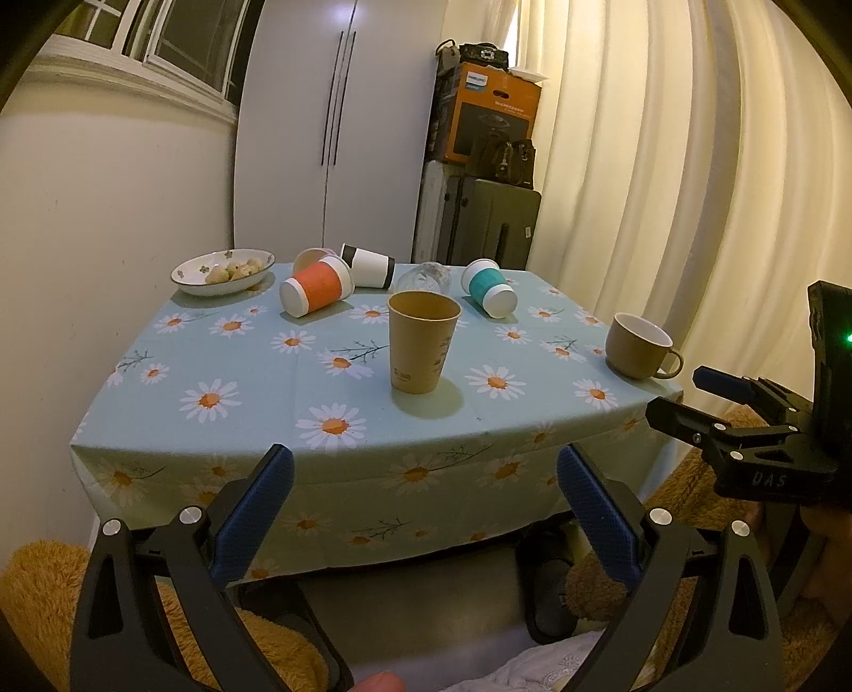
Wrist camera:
### In camera depth, does carrying the teal cup at 489,287 to the brown paper cup at 422,348 take it farther from the lens or closer to the lens?
[a] closer [b] farther
a

### The brown mug at 637,345 stays put; if you carried the brown paper cup at 422,348 there, would you move it right or left across the image?
[a] right [b] left
a

### Could you check if the orange cup at 315,285 is to the left or right of the brown mug at 637,345 in this image?
[a] left [b] right
a

### To get to the teal cup at 489,287, must the orange cup at 315,285 move right or left in the picture?
[a] left [b] right
b

### When the brown paper cup at 422,348 is the comparison point, does the black-and-white cup at 369,264 sit closer to the camera or farther from it?
[a] farther [b] closer
a

